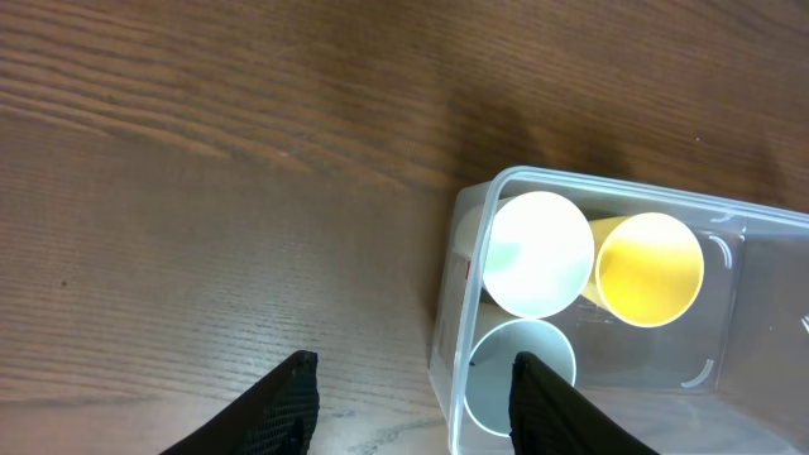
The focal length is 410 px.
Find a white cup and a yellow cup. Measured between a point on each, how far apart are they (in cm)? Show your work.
White cup: pixel (540, 254), depth: about 26.2 cm
Yellow cup: pixel (645, 283), depth: about 29.5 cm
Gap across the image: about 9.0 cm
Depth gap = 29.5 - 26.2 = 3.3 cm
Distance = sqrt(gap across the image^2 + depth gap^2) = sqrt(9.0^2 + 3.3^2) = 9.6 cm
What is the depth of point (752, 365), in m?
0.406
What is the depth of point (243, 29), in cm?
28.9
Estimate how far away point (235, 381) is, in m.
0.308
